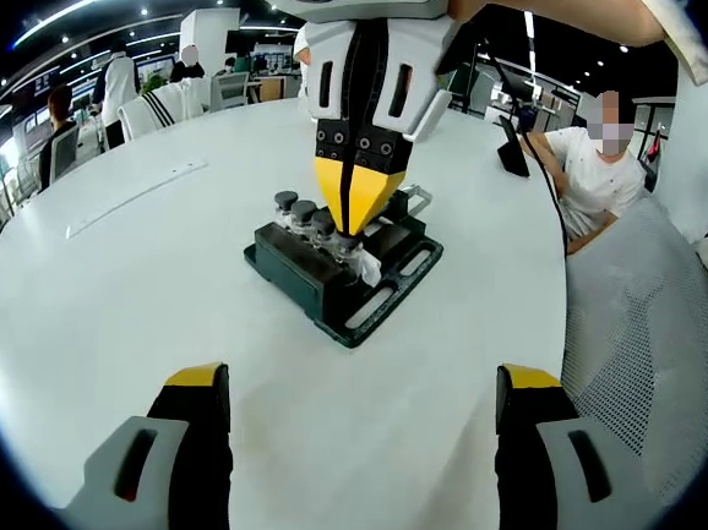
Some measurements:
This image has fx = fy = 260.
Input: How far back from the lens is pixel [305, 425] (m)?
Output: Pixel [305, 425] sits about 0.129 meters away.
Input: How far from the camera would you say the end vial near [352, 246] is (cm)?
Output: 16.8 centimeters or so.
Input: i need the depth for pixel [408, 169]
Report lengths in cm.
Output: 43.4 centimeters, roughly.
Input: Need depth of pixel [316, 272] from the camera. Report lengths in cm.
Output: Pixel [316, 272] sits about 16.4 centimeters away.
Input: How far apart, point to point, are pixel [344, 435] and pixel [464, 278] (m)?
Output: Estimated: 0.179 meters.
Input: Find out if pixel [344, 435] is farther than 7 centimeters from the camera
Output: Yes.
